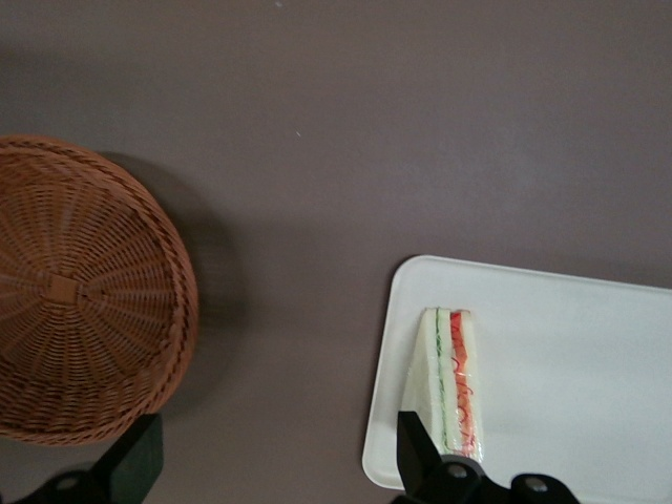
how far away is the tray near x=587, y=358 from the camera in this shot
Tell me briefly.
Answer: 43.5 cm or so.
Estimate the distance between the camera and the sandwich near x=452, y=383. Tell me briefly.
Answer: That's 37.7 cm.
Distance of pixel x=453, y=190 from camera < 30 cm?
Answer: No
